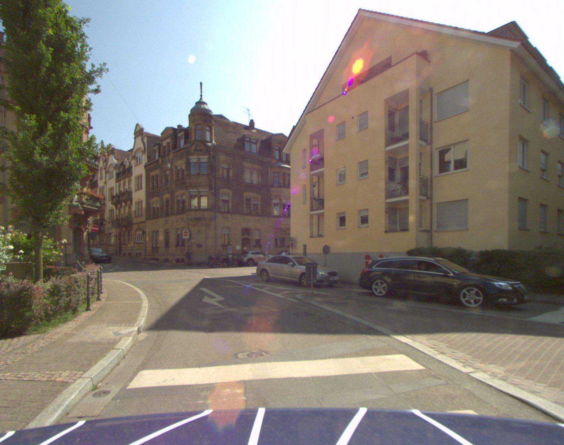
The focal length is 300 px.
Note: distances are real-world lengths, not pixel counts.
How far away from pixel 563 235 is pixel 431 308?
15971 mm

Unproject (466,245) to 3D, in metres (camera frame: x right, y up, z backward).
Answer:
(8.54, -1.17, -14.62)

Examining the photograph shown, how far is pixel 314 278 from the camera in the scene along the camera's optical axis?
10.4 metres

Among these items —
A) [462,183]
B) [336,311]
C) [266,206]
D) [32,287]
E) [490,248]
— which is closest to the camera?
[336,311]

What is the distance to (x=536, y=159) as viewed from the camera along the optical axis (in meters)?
15.9

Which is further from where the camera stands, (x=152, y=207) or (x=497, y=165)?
(x=152, y=207)

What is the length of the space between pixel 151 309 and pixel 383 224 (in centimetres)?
1261

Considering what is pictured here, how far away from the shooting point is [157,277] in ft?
58.2

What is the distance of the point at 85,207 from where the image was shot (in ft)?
73.0

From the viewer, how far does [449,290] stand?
8.85m

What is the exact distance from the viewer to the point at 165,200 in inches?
1326

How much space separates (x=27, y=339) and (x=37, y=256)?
5.60m

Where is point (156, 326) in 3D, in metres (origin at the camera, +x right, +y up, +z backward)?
(-3.00, -2.45, -6.66)

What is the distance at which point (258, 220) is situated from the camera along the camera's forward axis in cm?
3369

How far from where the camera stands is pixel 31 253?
8891 mm

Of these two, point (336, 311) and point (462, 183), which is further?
point (462, 183)

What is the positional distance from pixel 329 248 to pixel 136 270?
15.4m

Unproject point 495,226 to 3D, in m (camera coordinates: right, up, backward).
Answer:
(9.25, -0.28, -13.83)

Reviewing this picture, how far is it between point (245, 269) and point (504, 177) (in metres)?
17.9

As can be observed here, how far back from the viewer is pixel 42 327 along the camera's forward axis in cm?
532

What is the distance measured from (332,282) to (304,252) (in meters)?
10.5

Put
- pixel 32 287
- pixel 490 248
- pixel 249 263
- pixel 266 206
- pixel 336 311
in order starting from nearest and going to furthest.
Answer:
pixel 336 311 < pixel 32 287 < pixel 490 248 < pixel 249 263 < pixel 266 206

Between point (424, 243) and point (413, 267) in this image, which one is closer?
point (413, 267)
